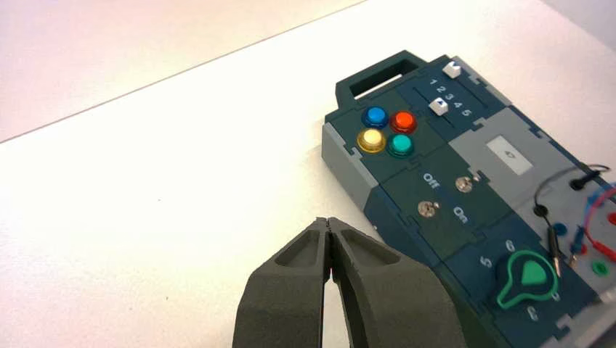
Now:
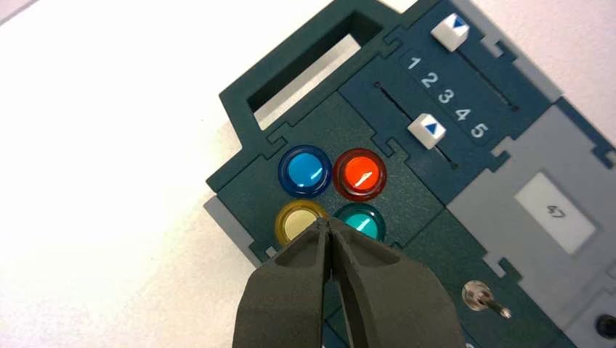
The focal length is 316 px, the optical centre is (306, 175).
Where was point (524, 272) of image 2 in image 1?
[491, 178]
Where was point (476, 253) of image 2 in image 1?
[464, 166]
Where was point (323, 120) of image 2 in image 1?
[386, 99]
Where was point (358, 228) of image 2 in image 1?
[400, 140]
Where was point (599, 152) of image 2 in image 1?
[533, 130]
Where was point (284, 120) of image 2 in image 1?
[366, 96]
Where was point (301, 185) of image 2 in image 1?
[372, 122]
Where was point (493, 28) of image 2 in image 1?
[474, 72]
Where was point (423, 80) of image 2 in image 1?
[438, 89]
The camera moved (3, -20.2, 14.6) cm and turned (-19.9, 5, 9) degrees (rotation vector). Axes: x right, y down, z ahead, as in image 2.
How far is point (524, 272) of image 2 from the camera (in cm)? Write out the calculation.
Same point in image 1: (491, 178)
Lens distortion: small
Corrected for the turn = (491, 178) rotated by (19.9, -5, -9) degrees = (457, 38)
Disparity in y = 38 - 272 = -234 px
Pixels from centre = 38 - 175 = -137 px
Depth = (focal length * move down - pixels from centre * move ahead) / disparity = (316 * (-20.2) - (-137) * 14.6) / (-234) = (-6383.2 - (-2000.2)) / (-234) = -4383 / (-234) = 18.7 cm
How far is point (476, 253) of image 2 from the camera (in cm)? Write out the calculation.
Same point in image 1: (464, 166)
Lens distortion: small
Corrected for the turn = (464, 166) rotated by (19.9, -5, -9) degrees = (430, 29)
Disparity in y = 29 - 253 = -224 px
Pixels from centre = 29 - 175 = -146 px
Depth = (focal length * move down - pixels from centre * move ahead) / disparity = (316 * (-20.2) - (-146) * 14.6) / (-224) = (-6383.2 - (-2131.6)) / (-224) = -4251.6 / (-224) = 19.0 cm
